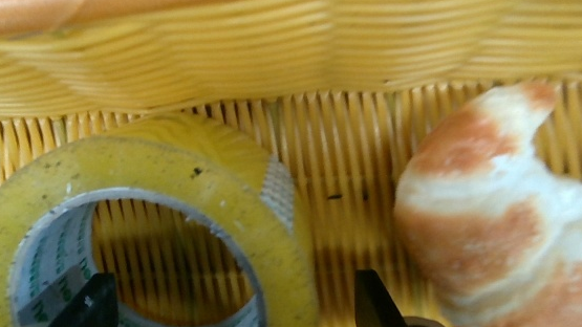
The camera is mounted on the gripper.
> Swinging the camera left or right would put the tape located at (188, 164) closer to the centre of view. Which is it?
left
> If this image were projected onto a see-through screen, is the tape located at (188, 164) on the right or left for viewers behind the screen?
right
